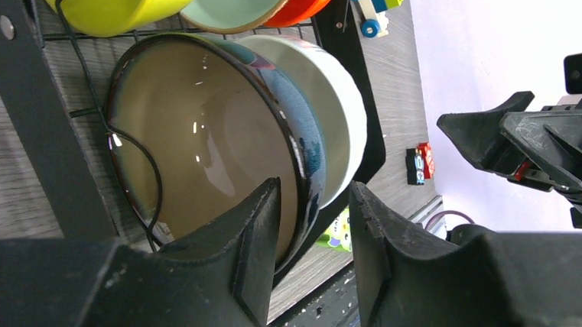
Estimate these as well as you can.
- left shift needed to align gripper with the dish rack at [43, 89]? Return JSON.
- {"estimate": true}
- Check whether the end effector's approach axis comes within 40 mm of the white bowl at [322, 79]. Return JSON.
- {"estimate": true}
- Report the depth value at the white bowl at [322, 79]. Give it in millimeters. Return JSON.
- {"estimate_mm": 175}
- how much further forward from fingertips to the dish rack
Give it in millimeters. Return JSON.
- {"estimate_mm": 8}
